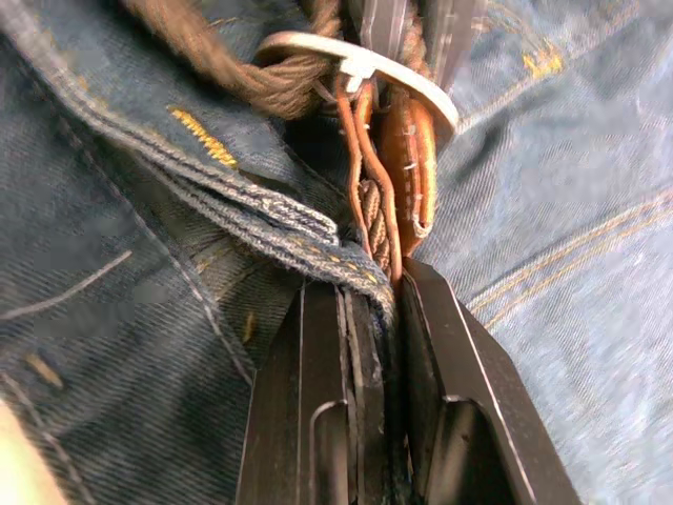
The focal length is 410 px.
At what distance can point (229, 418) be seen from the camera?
90mm

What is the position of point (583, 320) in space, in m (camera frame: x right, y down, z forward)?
(0.078, 0.023, 0.129)

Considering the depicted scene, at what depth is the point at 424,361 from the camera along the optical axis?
2.53 inches

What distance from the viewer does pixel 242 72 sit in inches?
3.27

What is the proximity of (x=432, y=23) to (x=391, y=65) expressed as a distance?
1.6 cm

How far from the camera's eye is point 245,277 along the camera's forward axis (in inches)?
3.92

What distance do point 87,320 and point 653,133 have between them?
0.209 m

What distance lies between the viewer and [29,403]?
81mm

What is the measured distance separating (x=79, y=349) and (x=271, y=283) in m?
0.044

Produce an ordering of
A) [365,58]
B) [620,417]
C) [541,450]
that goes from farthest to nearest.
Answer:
[620,417], [365,58], [541,450]

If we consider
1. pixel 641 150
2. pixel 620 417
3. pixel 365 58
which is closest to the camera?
pixel 365 58

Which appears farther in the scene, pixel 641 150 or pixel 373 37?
pixel 641 150

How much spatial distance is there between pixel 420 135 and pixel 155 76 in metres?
0.059

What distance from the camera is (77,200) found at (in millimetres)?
97

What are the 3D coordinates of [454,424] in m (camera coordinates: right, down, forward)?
(0.017, 0.025, 0.059)

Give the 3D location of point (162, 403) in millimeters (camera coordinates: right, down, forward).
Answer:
(-37, 33, 87)

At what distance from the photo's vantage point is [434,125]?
90 mm

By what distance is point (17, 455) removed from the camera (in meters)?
0.079

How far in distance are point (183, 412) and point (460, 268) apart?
78 millimetres

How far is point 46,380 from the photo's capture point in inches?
3.29

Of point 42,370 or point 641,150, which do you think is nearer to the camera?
point 42,370

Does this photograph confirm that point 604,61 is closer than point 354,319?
No

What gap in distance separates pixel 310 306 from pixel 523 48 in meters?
0.137
